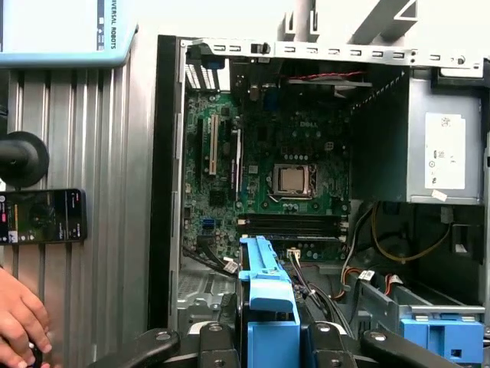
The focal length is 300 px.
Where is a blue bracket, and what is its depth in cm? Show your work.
Pixel: (272, 339)
Edges: (249, 304), (294, 300)
Span in pixels = √((294 − 249)² + (304 − 300)²) = 45 px
Physical span ≈ 1.8 cm
Distance = focal length × physical span ÷ span in pixels = 300 × 1.8 ÷ 45 = 12.0 cm
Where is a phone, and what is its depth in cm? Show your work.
Pixel: (34, 216)
Edges: (41, 190), (43, 242)
Span in pixels = √((43 − 41)² + (242 − 190)²) = 52 px
Physical span ≈ 7.6 cm
Distance = focal length × physical span ÷ span in pixels = 300 × 7.6 ÷ 52 = 43.8 cm
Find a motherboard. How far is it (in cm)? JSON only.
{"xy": [266, 172], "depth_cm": 44.6}
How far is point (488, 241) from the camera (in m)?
0.30
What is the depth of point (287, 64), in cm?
30.9
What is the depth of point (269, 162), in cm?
44.7
